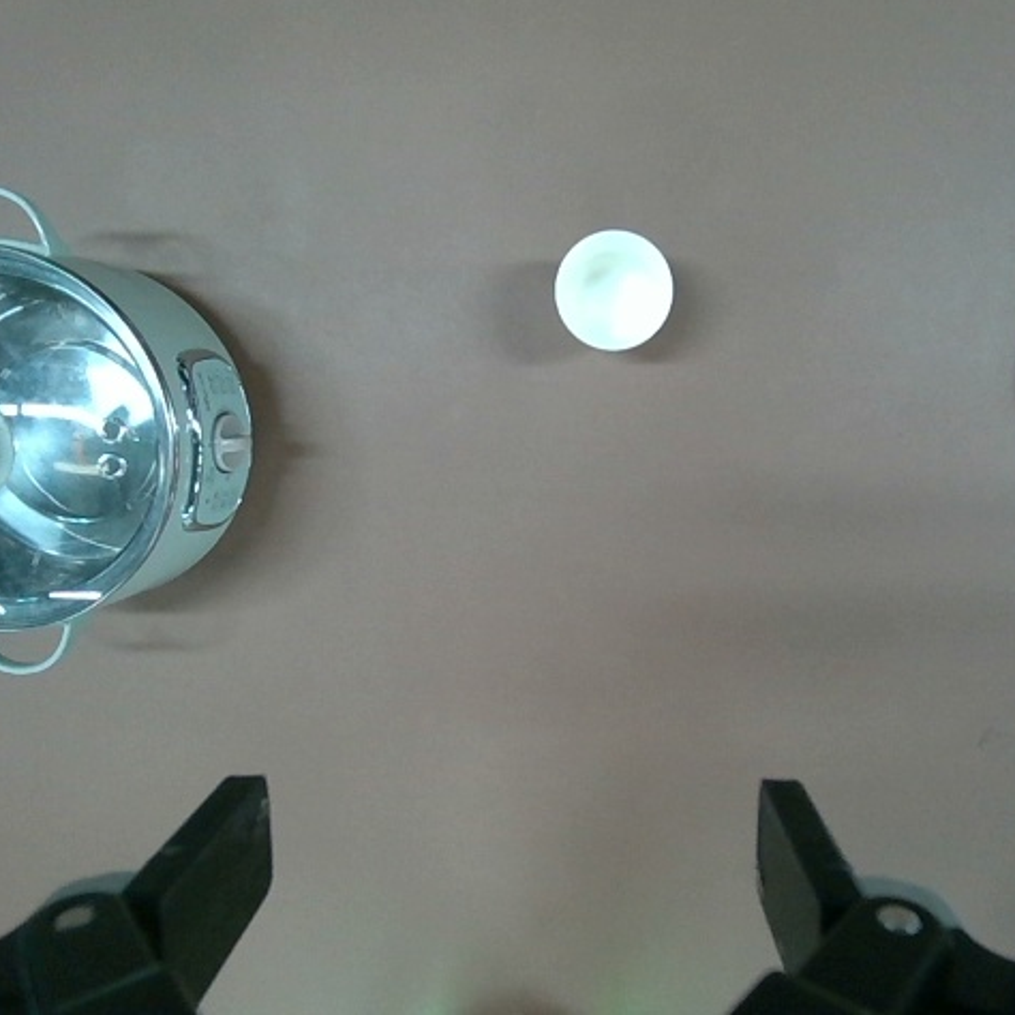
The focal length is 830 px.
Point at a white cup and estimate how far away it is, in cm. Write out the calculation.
Position in the image: (613, 285)
Edge pixels: (613, 230), (613, 350)
Apparent size = 350 - 230 = 120 px
True size ≈ 7.9 cm
Distance = focal length · true size / apparent size = 830 · 7.9 / 120 = 54.6 cm
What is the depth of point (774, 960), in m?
0.70
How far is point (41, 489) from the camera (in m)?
0.58
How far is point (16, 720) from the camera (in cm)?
67.7
